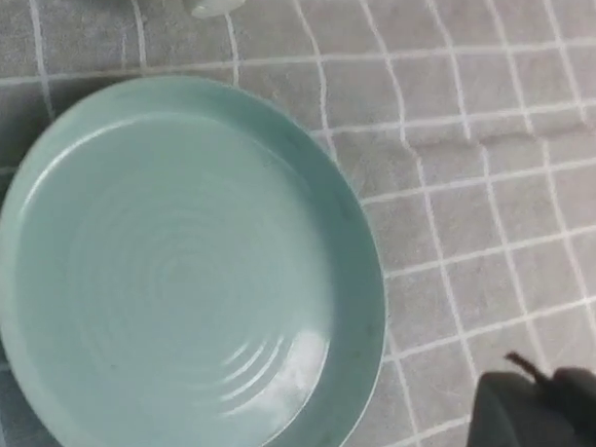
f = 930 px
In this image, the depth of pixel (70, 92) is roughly 37.8 cm.
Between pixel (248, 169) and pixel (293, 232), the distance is 3.5 cm.
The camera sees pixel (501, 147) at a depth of 52.4 cm.
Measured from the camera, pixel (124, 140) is 38.5 cm away.
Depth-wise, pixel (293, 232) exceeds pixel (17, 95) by 5.5 cm.
